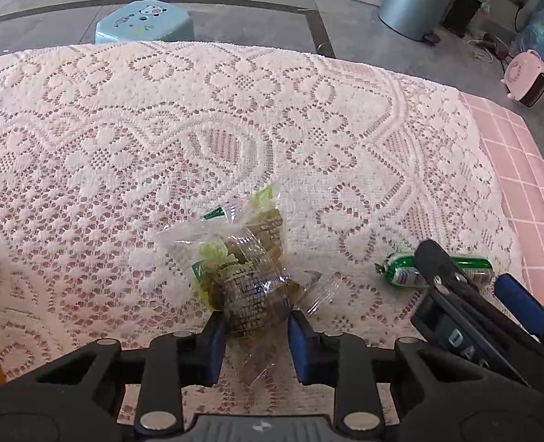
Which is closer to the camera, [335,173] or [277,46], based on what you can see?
[335,173]

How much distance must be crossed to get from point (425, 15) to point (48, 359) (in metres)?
1.52

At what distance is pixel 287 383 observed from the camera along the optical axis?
165mm

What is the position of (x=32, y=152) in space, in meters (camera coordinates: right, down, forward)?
(-0.168, -0.051, 0.199)

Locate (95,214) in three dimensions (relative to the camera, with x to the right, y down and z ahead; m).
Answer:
(-0.105, -0.005, 0.187)

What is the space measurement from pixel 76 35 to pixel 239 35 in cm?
53.9

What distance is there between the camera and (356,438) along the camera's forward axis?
0.06m

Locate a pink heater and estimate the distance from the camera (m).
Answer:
(527, 78), 1.103 m

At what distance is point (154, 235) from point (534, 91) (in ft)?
5.34

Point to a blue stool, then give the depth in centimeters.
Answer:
(143, 22), 68.9 centimeters

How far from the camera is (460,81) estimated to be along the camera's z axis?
3.767 ft

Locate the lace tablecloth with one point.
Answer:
(120, 149)

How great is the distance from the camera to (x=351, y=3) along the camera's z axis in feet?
4.11

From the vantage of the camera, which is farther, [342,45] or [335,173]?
[342,45]

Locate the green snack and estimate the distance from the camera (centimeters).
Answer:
(398,271), 19.2 centimeters

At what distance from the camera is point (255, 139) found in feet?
0.78

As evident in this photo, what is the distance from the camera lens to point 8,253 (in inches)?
6.47

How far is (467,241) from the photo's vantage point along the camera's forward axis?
0.24 m

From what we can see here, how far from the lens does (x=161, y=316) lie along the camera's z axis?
169 millimetres

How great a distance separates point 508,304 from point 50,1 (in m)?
1.60

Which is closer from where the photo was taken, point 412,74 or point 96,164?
point 96,164
